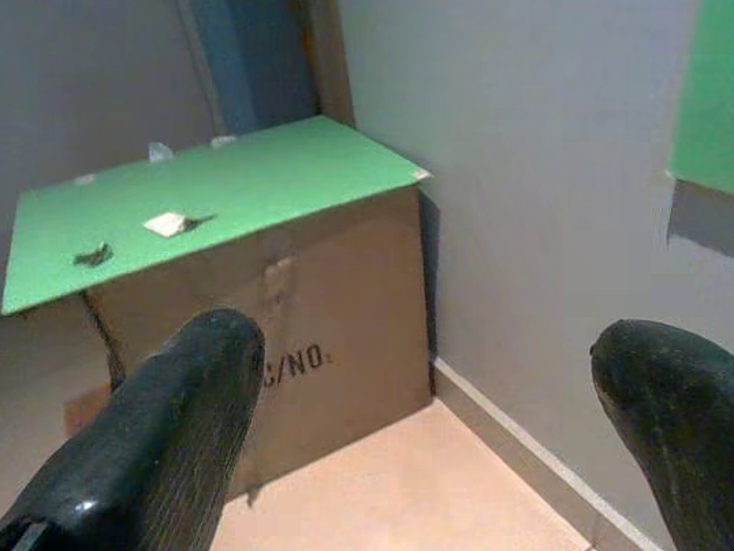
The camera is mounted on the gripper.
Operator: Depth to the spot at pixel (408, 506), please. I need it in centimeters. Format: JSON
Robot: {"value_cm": 90.2}
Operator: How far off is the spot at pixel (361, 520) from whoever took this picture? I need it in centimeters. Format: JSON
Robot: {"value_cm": 89.3}
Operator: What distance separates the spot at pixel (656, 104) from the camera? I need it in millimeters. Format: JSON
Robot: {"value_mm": 492}
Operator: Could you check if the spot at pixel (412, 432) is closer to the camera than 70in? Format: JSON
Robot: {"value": true}
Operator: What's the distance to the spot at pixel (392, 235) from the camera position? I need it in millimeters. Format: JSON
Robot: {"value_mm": 860}
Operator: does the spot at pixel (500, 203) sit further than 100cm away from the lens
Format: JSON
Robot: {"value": false}
